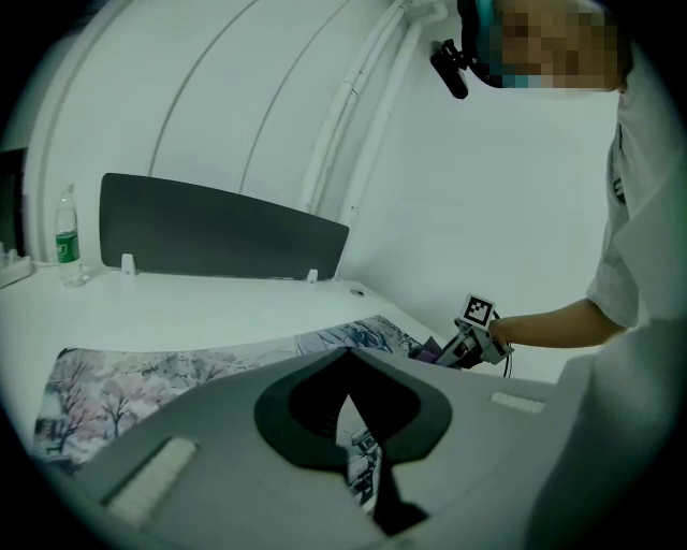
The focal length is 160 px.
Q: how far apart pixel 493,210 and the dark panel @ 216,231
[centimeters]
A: 94.4 centimeters.
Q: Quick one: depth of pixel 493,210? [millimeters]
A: 486 millimeters.
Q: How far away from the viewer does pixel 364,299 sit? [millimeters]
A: 660 millimeters.
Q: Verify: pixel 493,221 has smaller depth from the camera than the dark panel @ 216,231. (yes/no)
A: No.
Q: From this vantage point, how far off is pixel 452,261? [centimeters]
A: 58.6 centimeters.
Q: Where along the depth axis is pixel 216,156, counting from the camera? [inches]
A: 14.0 inches.
